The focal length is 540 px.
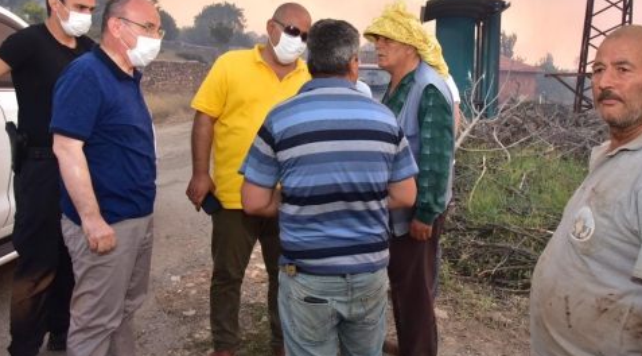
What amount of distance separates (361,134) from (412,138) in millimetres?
935

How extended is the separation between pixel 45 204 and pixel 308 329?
154cm

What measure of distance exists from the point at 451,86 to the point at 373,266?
5.20 feet

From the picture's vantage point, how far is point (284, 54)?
2904mm

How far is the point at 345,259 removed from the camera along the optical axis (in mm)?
2018

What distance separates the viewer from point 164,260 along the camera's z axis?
15.5 ft

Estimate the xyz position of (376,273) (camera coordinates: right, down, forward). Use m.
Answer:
(0.21, 0.36, 2.11)

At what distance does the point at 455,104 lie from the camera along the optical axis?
3.43 m

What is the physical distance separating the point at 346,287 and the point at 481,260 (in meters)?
2.91

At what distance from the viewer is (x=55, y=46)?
2.83 m

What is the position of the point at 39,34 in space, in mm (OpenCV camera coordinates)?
(-1423, -728, 2788)

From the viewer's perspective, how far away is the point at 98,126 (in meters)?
2.33

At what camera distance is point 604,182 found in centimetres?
157

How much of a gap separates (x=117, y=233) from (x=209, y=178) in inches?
26.5

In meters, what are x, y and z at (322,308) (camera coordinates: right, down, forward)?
(0.01, 0.48, 2.05)

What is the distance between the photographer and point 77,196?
7.37ft

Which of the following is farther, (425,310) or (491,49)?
(491,49)

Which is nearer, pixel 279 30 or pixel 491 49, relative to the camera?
pixel 279 30

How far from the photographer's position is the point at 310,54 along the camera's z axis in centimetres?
206

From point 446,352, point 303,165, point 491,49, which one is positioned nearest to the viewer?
point 303,165

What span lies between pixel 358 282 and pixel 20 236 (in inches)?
69.8

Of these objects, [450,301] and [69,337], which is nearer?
[69,337]

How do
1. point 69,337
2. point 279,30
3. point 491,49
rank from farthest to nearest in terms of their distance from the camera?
1. point 491,49
2. point 279,30
3. point 69,337
